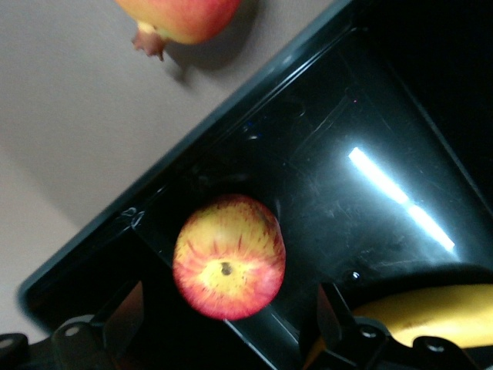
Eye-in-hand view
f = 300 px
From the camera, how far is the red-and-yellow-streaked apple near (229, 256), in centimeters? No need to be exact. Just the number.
16
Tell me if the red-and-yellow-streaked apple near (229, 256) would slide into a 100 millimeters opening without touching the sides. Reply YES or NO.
YES
